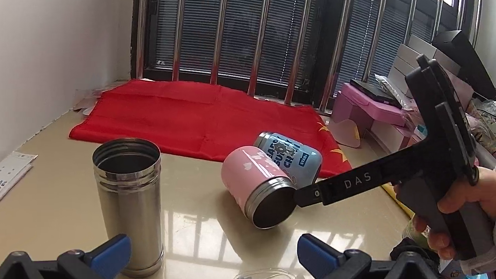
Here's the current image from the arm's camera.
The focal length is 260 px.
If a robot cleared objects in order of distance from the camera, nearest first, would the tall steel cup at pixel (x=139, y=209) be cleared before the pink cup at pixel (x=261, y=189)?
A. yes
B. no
A
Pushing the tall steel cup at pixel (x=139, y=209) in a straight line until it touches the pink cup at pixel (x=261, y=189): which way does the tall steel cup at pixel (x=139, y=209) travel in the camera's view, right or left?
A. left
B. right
B
